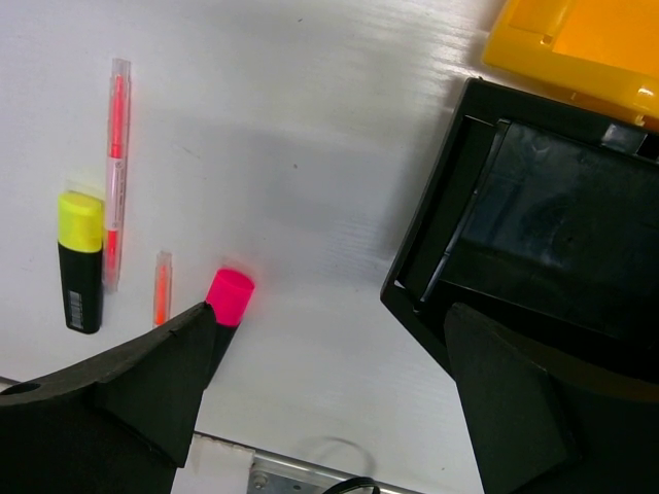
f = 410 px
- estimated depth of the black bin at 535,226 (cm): 22.3
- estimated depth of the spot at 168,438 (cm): 10.5
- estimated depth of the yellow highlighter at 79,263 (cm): 26.2
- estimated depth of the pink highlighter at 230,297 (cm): 25.5
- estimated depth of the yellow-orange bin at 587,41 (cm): 18.3
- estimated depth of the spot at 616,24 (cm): 17.9
